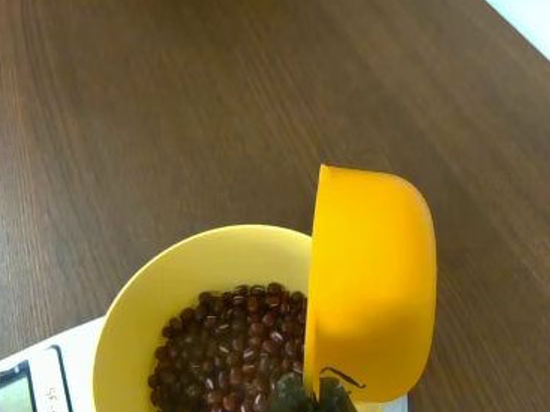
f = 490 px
Would you say the bright yellow scoop @ 370,315 is wider than 2cm?
yes
The bright yellow scoop @ 370,315: how long (centimeters)?
5.6
How much is the distance from the bright yellow scoop @ 370,315 to the bowl @ 227,258 (centimeters)?
14.2
Depth of the bowl @ 227,258 from the viewer (centimeters)?
23.8
